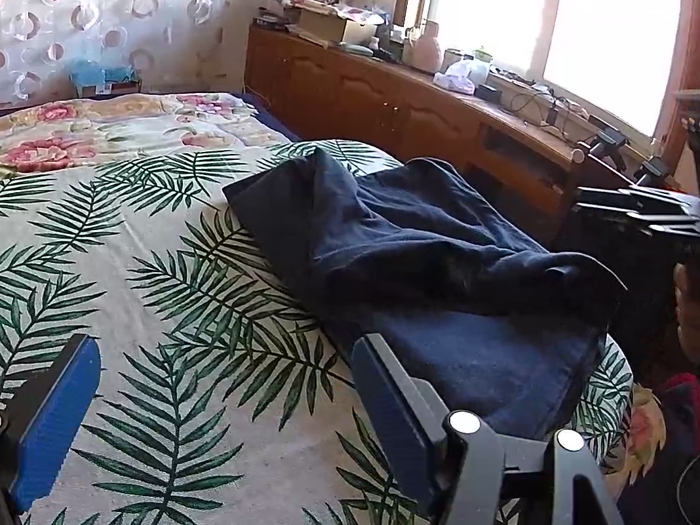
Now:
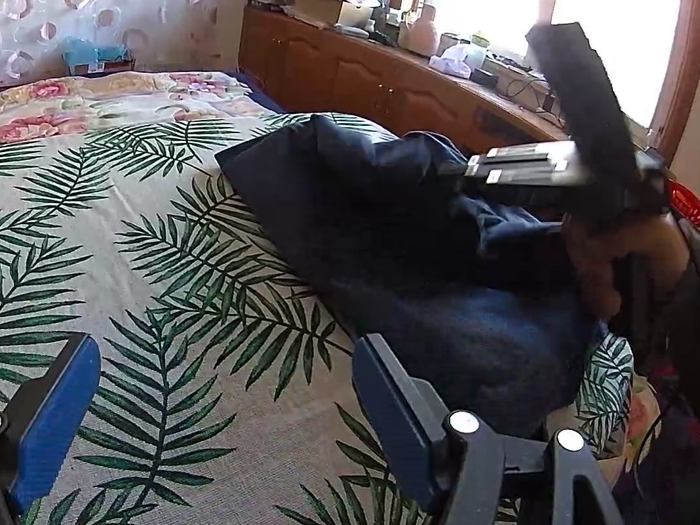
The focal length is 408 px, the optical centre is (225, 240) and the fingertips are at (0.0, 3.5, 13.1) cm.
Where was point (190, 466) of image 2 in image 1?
[200, 492]
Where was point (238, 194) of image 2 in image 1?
[245, 229]
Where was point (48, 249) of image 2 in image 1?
[63, 285]
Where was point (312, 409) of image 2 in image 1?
[315, 438]
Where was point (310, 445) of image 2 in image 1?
[312, 471]
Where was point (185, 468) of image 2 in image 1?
[195, 493]
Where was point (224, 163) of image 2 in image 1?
[231, 197]
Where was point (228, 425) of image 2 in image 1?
[236, 454]
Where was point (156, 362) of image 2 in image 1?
[168, 395]
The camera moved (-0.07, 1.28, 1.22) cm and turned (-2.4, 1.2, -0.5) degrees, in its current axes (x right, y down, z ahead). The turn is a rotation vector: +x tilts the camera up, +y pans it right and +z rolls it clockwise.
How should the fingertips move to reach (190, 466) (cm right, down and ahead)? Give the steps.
Match in image 1: (200, 492)
Lens distortion: too large to triangulate
Depth by eye ≈ 15.0 cm
Right of the camera ≈ -1.5 cm
Down from the camera ≈ 9.4 cm
From the fingertips = (right, down, depth) − fingertips = (-1.5, 9.4, 15.0) − (0.0, 3.5, 13.1) = (-1.5, 5.9, 1.9) cm
Would closing now pinch that exact spot? no
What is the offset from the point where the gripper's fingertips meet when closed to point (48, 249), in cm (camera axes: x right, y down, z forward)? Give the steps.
Match in image 1: (63, 285)
Lens distortion: too large to triangulate
Depth by eye ≈ 24.2 cm
Right of the camera ≈ -11.3 cm
Down from the camera ≈ 0.6 cm
From the fingertips = (right, down, depth) − fingertips = (-11.3, 0.6, 24.2) − (0.0, 3.5, 13.1) = (-11.3, -2.9, 11.1) cm
Would closing now pinch that exact spot? no
